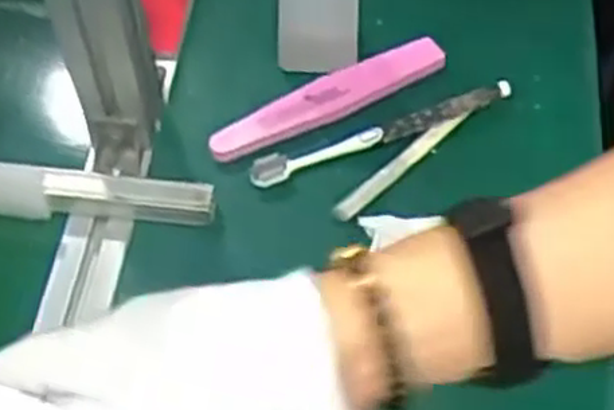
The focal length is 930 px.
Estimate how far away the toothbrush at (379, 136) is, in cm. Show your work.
Opposite edges: (250, 178), (512, 90)
Actual size across the line of sight ~ 18.2 cm
Size in the image = sqrt((512 - 250)**2 + (178 - 90)**2) = 276 px
Distance from the camera = focal length * actual size / size in the image = 930 * 18.2 / 276 = 61.3 cm
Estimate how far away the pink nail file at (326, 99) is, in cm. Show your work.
Opposite edges: (212, 156), (437, 44)
Actual size across the line of sight ~ 16.9 cm
Size in the image = sqrt((437 - 212)**2 + (156 - 44)**2) = 251 px
Distance from the camera = focal length * actual size / size in the image = 930 * 16.9 / 251 = 62.6 cm
